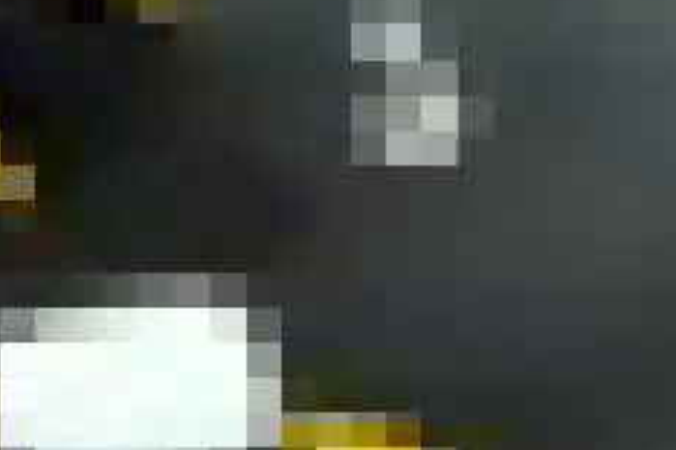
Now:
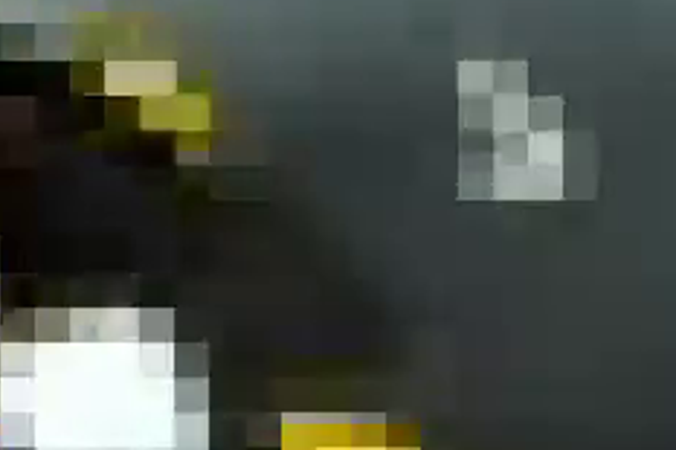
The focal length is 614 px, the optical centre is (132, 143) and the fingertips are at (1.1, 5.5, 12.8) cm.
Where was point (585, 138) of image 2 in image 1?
[480, 101]
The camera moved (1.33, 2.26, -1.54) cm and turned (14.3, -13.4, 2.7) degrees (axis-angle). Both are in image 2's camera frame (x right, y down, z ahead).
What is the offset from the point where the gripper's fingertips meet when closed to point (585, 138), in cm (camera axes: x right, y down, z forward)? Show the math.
Same point in image 1: (480, 101)
Lens distortion: too large to triangulate
Estimated depth ≈ 17.7 cm
Right of the camera ≈ 16.3 cm
Down from the camera ≈ -0.2 cm
From the fingertips = (right, down, depth) − fingertips = (16.3, -0.2, 17.7) − (1.1, 5.5, 12.8) = (15.2, -5.7, 4.9) cm
If I closed now, would that point be between the fingertips? no
